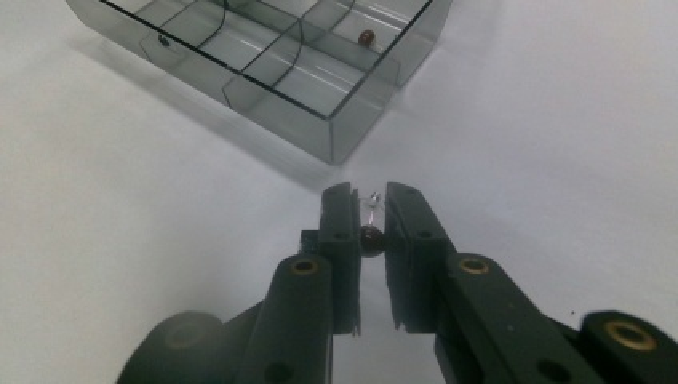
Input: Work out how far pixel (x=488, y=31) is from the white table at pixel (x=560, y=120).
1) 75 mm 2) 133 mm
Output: 1) 75 mm
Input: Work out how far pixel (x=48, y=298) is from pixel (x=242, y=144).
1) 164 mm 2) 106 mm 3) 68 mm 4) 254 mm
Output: 2) 106 mm
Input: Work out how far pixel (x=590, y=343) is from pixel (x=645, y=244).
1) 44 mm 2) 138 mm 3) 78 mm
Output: 2) 138 mm
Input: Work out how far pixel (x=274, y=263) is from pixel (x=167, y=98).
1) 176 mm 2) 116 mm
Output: 2) 116 mm
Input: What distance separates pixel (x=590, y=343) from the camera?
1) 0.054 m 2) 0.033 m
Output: 1) 0.054 m
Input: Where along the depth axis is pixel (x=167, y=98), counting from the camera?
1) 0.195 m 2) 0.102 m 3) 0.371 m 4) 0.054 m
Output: 1) 0.195 m
